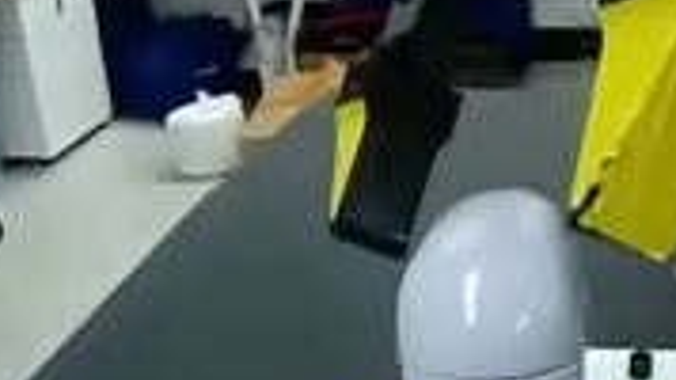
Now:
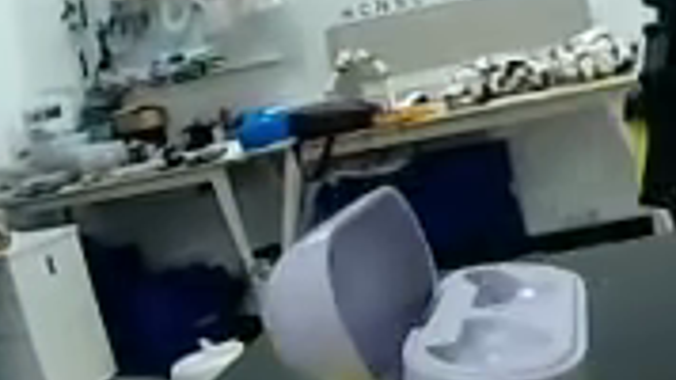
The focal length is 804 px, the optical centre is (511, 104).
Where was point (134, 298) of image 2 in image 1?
[138, 43]
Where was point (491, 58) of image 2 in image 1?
out of view
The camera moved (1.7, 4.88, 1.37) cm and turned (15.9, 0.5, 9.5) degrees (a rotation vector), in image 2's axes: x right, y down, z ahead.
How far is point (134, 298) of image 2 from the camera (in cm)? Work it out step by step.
In image 1: (138, 43)
Lens distortion: too large to triangulate
Depth by eye: about 265.8 cm
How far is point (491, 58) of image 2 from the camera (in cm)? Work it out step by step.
In image 1: out of view, so can't triangulate
Depth by eye: about 303.8 cm
